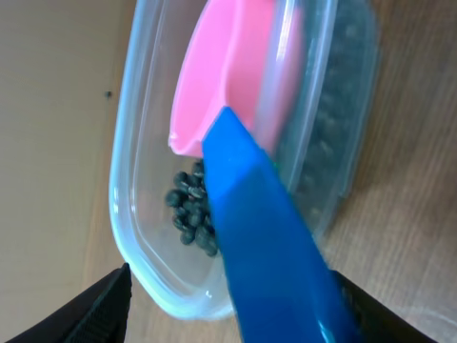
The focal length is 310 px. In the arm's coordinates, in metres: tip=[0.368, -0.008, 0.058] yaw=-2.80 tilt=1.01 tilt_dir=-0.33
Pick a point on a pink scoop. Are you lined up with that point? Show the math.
Pink scoop: at (228, 57)
Spot straight below the gripper: (226, 284)
Error right in the image ≈ 0.006 m
Error up in the image ≈ 0.070 m
Image right, in the arm's axes = (cos(yaw), sin(yaw)) = (cos(-2.80), sin(-2.80)) = (-0.942, -0.335)
Image up, in the arm's axes = (-sin(yaw), cos(yaw)) = (0.335, -0.942)
Move = error right * image right + error up * image up = 0.006 * (-0.942, -0.335) + 0.070 * (0.335, -0.942) = (0.018, -0.068) m
New position = tip + move = (0.368, -0.008) + (0.018, -0.068) = (0.386, -0.076) m
Distance to move = sqrt(0.018^2 + (-0.068)^2) = 0.070 m
Lined up (within 0.02 m)? 0.070 >= 0.02, so no
